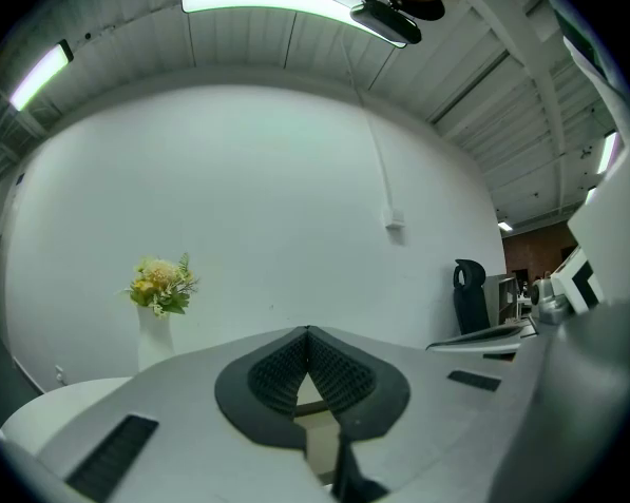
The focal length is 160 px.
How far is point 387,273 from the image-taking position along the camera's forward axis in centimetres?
64.5

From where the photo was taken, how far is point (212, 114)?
21.60 inches

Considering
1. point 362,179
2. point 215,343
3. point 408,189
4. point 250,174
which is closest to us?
point 215,343

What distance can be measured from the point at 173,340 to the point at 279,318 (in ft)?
1.22

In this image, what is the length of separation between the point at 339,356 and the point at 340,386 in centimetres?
1.7

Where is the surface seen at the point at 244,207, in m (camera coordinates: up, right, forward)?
(0.159, -0.251, 0.524)

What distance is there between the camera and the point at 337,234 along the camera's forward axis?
60.8 cm

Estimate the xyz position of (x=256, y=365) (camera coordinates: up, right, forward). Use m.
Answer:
(-0.052, -0.025, 0.060)

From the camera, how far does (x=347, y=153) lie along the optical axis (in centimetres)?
71.2

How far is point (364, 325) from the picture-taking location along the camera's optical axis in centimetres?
57.1

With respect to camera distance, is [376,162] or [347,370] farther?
[376,162]

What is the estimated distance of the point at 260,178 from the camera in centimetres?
56.0

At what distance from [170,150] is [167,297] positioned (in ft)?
2.24

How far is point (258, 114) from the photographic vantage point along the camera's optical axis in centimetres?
61.7

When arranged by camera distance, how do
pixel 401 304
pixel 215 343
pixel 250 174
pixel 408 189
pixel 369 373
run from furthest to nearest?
1. pixel 408 189
2. pixel 401 304
3. pixel 250 174
4. pixel 215 343
5. pixel 369 373

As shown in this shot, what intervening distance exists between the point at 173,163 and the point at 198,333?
0.67 metres

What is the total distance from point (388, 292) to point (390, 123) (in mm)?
1160

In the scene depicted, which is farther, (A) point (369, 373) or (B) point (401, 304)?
(B) point (401, 304)

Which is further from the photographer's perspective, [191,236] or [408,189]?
[408,189]

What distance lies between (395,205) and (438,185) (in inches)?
21.82

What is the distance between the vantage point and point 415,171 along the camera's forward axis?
33.67 inches

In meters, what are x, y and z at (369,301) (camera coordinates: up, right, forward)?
(-0.195, 0.217, 0.596)

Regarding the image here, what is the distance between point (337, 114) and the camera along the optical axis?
30.16 inches
